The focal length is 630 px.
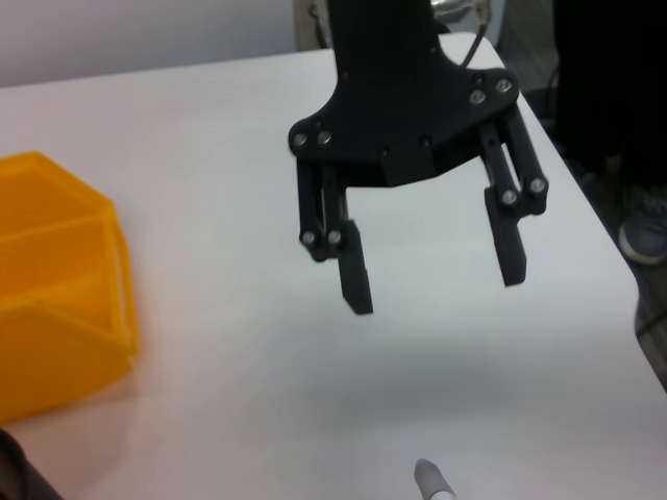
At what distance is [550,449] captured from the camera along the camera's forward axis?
39.4 centimetres

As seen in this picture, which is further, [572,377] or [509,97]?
[572,377]

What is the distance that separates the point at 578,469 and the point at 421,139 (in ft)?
0.81

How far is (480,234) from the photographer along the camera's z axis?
0.52m

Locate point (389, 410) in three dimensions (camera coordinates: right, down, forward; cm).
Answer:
(4.1, 10.4, 41.7)

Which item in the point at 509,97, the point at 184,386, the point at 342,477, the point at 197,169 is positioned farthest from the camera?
the point at 197,169

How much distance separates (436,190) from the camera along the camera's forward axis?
56.3cm

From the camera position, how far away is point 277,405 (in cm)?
42.3

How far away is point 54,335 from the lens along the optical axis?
1.207 feet

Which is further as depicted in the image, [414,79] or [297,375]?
[297,375]

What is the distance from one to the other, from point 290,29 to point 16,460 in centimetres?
67.2

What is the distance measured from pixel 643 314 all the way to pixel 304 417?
51.64 inches

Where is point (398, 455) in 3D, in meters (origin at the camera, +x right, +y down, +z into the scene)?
(0.045, 0.126, 0.395)

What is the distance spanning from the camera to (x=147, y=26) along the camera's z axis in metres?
0.76

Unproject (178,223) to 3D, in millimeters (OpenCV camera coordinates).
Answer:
(-128, -25, 551)

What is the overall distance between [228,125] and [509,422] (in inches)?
15.74

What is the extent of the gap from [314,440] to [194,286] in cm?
16.4

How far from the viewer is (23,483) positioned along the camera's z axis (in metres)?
0.29

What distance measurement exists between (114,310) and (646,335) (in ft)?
4.46

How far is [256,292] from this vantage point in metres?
0.49

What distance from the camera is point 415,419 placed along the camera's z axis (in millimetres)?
412

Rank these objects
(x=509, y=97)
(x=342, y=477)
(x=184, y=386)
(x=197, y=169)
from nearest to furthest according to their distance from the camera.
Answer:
(x=509, y=97), (x=342, y=477), (x=184, y=386), (x=197, y=169)

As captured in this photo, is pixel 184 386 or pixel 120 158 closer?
pixel 184 386
